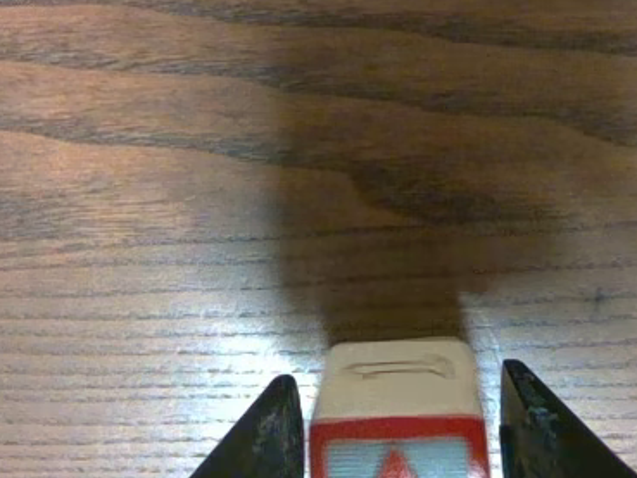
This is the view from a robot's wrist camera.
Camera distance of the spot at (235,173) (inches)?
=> 4.5 in.
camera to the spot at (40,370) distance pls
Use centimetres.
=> 13.1 cm.
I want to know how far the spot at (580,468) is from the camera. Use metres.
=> 0.060 m.
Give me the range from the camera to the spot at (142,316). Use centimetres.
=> 12.4 cm.
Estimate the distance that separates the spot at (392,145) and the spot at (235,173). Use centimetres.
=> 3.2 cm.
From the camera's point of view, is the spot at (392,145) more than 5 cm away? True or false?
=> True.
